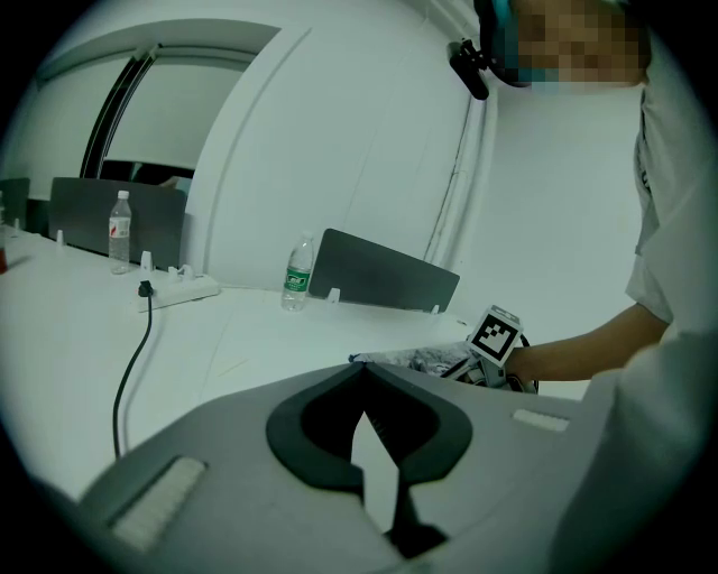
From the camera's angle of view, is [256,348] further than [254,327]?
No

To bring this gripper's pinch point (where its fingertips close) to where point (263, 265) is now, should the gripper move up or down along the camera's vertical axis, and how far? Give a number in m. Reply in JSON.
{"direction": "up", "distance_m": 0.116}

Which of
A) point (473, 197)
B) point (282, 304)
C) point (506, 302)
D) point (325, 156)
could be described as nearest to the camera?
point (282, 304)

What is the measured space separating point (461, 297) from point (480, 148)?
1.04 metres

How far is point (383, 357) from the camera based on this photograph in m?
0.39

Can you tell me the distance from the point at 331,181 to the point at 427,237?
580 millimetres

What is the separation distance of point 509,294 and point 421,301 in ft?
1.82

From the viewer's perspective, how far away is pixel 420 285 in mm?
777

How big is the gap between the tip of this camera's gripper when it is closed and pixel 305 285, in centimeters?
38.1

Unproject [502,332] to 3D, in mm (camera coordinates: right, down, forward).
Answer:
(199, 72, 195)

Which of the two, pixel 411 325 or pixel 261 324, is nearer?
pixel 261 324

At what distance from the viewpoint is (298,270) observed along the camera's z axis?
0.43 meters

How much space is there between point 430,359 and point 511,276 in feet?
2.63

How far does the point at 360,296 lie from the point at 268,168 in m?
0.57

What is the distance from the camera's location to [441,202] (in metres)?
0.84

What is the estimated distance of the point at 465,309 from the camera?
99.4cm

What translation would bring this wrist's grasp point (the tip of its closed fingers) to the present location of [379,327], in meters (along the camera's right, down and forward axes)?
(0.050, 0.098, 0.432)

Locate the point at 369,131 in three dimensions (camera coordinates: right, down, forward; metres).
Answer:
(0.031, -0.619, 0.557)

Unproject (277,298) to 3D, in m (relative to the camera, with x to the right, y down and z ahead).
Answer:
(-0.265, 0.052, 0.497)

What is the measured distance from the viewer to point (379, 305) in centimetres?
72.6

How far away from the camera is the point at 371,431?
7.69 inches

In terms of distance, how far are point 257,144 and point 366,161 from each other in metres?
0.41

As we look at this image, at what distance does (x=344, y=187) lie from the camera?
0.60 meters

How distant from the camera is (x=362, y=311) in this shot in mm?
639

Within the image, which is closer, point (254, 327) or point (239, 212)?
point (254, 327)

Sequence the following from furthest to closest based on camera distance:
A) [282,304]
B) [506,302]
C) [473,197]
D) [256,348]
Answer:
1. [473,197]
2. [506,302]
3. [282,304]
4. [256,348]

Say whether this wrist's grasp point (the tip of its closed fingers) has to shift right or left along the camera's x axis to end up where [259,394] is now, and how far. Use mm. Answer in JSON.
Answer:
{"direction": "left", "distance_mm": 54}
